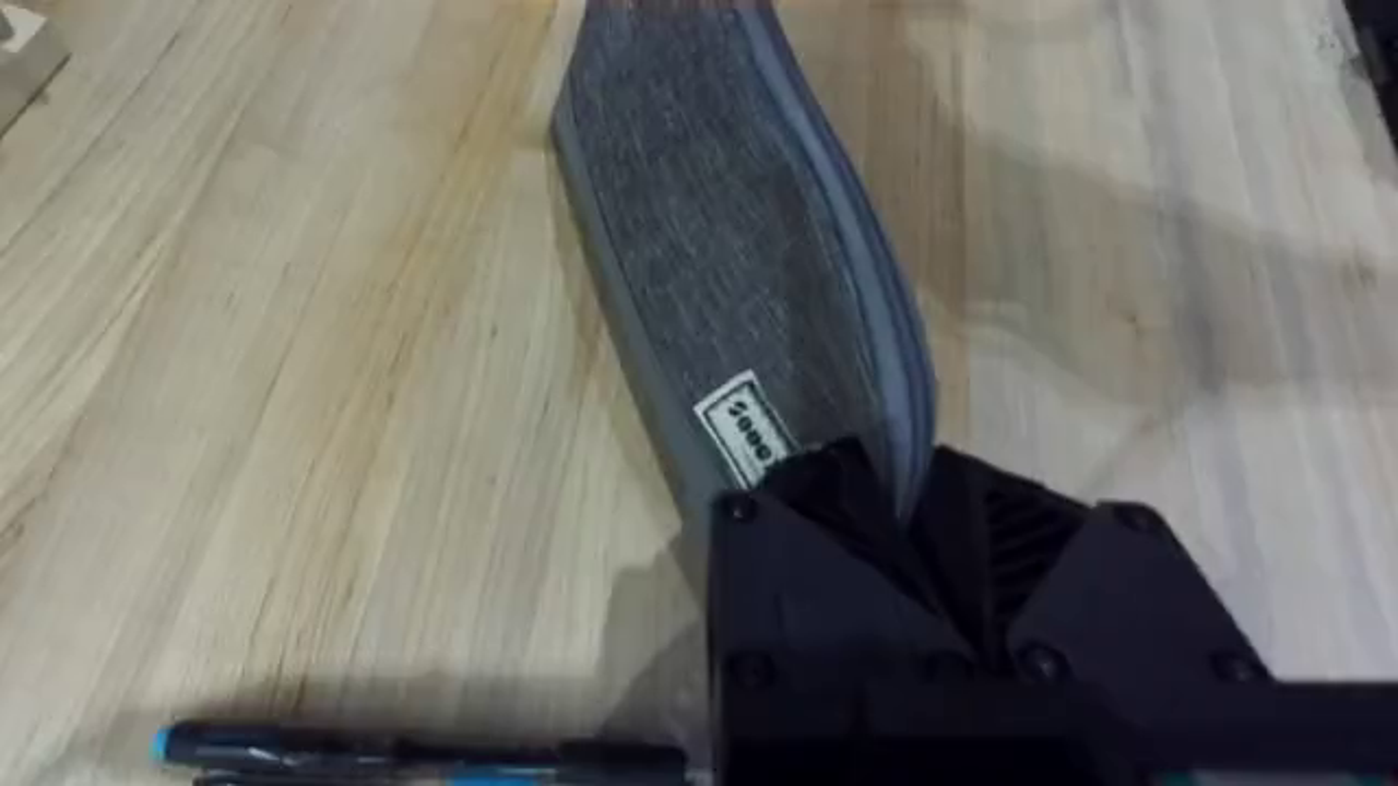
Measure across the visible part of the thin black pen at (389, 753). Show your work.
True span ~ 12.8 cm
Endpoints: (153, 753), (682, 753)
Apparent span = 682 - 153 = 529 px
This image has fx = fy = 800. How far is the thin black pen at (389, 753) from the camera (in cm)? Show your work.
Depth = focal length * true span / apparent span = 800 * 12.8 / 529 = 19.4 cm
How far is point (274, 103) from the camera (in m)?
0.28
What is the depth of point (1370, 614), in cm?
28.9
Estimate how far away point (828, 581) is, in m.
0.12
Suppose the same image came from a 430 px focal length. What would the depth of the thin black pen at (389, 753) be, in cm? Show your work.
Depth = focal length * true span / apparent span = 430 * 12.8 / 529 = 10.4 cm
